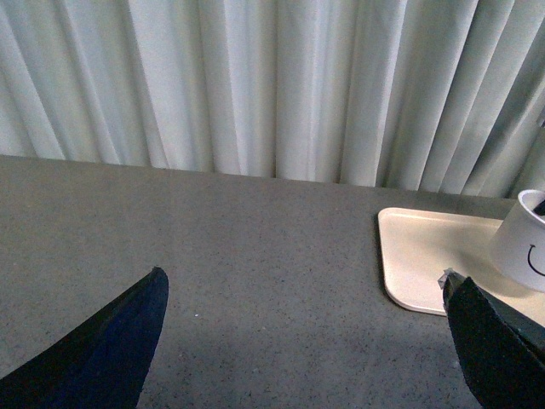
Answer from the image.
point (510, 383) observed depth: 7.4 cm
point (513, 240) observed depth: 37.6 cm
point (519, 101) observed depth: 54.9 cm
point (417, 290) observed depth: 43.0 cm
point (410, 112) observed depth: 60.6 cm
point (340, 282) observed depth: 44.4 cm
